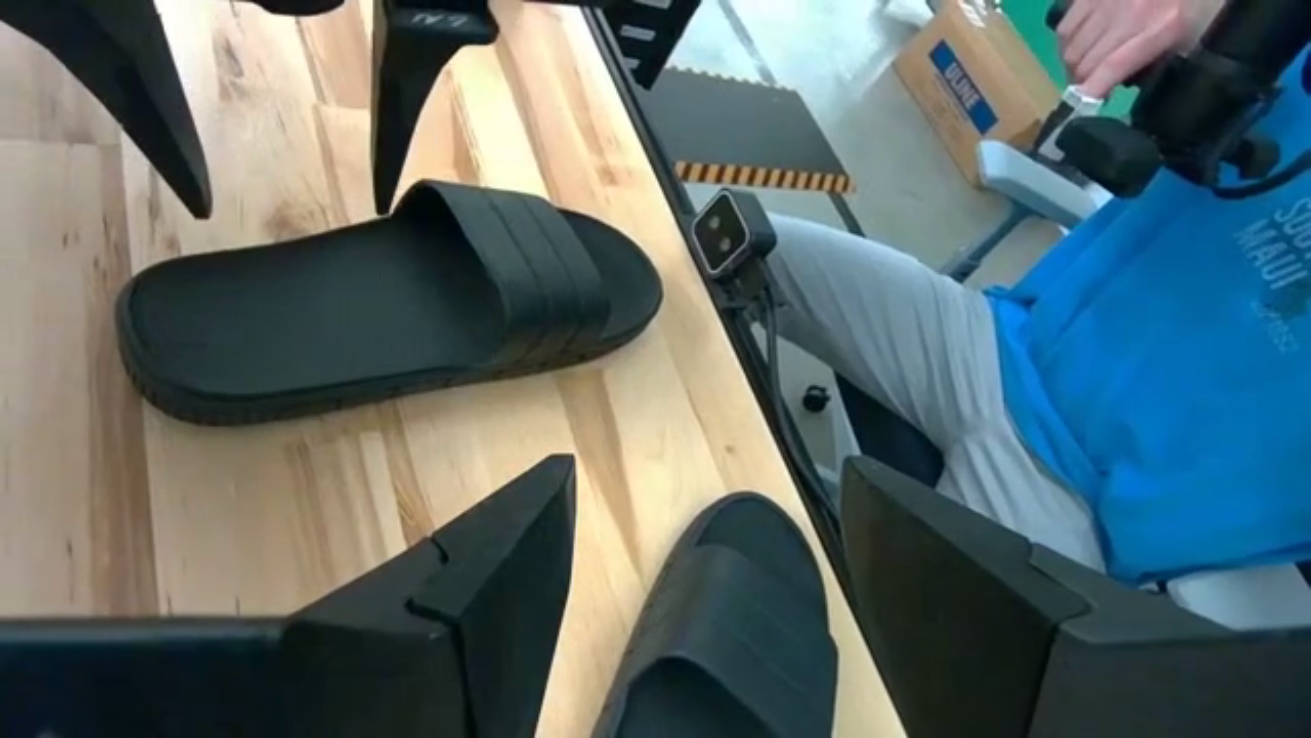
approx. length of the black slide at (x=365, y=300):
249 millimetres.
the blue shirt at (x=1154, y=324) to the black slide at (x=365, y=300) straight line:
659 millimetres.
farther from viewpoint the black slide at (x=365, y=300) vs the blue shirt:
The blue shirt.
